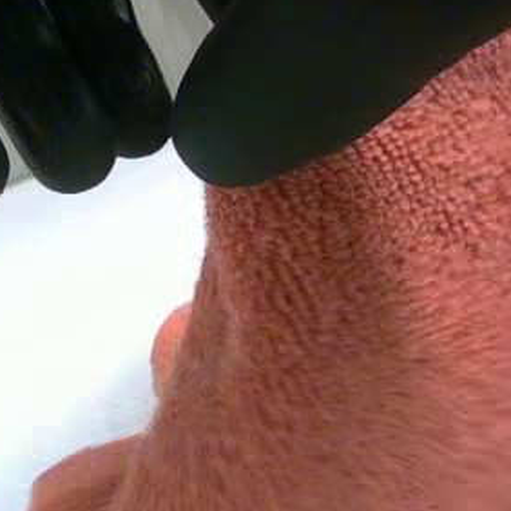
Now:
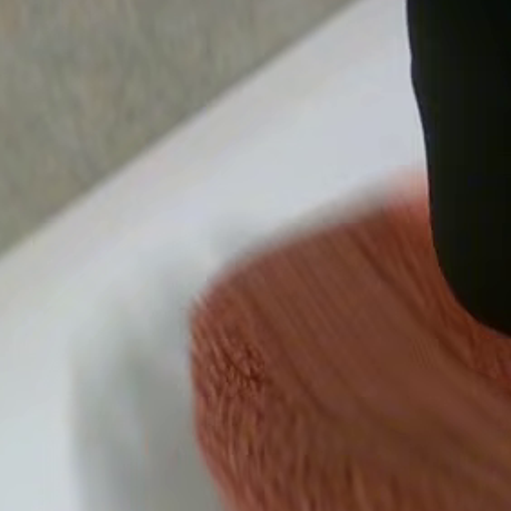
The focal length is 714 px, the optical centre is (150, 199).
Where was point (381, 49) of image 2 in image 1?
[88, 213]
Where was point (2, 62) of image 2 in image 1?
out of view
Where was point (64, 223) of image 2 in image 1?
out of view
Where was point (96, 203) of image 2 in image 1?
out of view
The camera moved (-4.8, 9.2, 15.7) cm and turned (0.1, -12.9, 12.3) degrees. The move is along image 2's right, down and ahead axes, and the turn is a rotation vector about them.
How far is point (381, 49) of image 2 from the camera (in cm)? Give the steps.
Same point in image 1: (88, 213)
Lens distortion: small
With the camera's turn undone = (88, 213) rotated by (-0.1, 12.9, -12.3) degrees = (253, 210)
Parallax in y = 210 - 49 = 161 px
Pixels from centre = 210 - 199 = 11 px
Depth = (focal length * move down - pixels from centre * move ahead) / parallax = (714 * 9.2 - 11 * 15.7) / 161 = (6568.8 - 172.7) / 161 = 6396.1 / 161 = 39.7 cm
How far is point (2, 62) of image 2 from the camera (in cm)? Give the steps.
Same point in image 1: out of view, so can't triangulate
Estimated depth: about 52.3 cm
